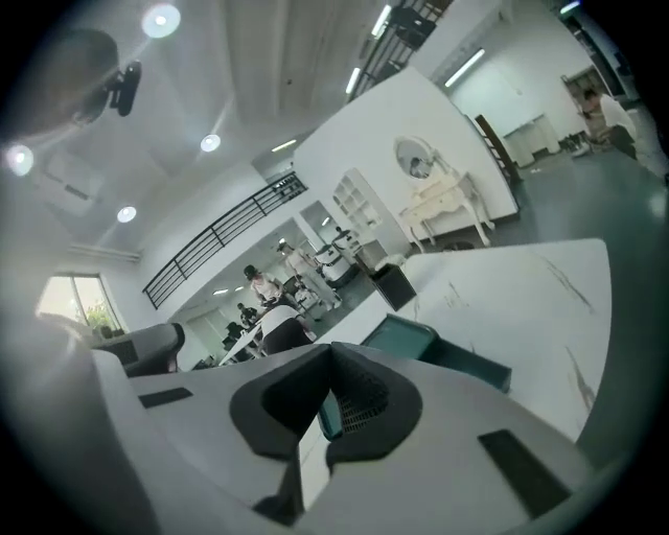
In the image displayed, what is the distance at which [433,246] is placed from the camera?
223.9 cm

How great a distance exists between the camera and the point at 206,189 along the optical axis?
382.1 centimetres

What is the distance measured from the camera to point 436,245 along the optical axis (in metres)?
2.194

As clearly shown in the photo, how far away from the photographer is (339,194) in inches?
127.78

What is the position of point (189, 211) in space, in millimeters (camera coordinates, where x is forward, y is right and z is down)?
(3667, -4316, -1603)

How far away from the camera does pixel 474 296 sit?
0.289m

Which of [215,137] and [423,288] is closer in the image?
[423,288]

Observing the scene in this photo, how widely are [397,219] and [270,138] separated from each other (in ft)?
16.499

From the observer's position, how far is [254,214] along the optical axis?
415.9cm

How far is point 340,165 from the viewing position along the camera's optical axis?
2.844m

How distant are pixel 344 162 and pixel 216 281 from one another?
4579mm

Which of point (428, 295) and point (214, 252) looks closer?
point (428, 295)

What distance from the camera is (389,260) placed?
1.897 meters

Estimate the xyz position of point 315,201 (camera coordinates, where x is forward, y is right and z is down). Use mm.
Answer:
(4534, -519, -1909)

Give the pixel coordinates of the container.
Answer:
(460, 362)

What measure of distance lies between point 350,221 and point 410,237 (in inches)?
56.41

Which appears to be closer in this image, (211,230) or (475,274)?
(475,274)

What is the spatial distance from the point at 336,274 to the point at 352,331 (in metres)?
3.229
